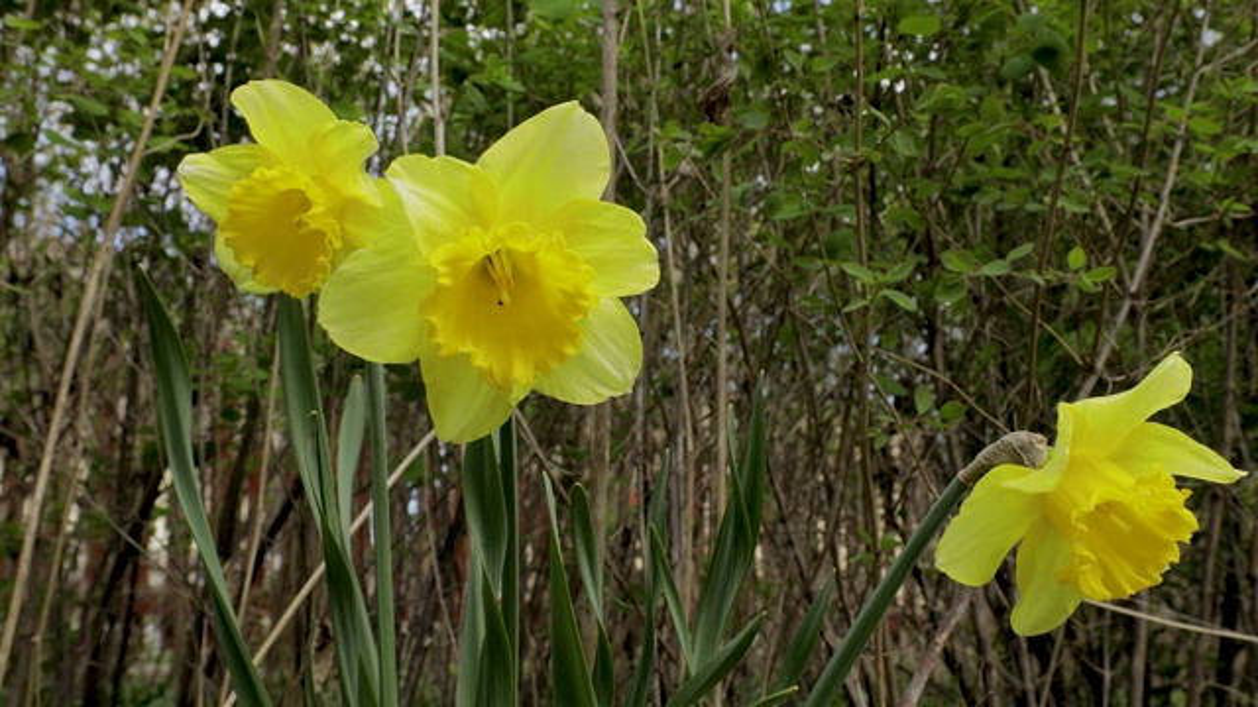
1. Judging by the image, how wide do you think the yellow petal at (380,293) is, in inches? Roughly is fine. Just the number.
1
2. Am I right that the flower center at (510,303) is wider than 3.5 inches? Answer yes or no.
no
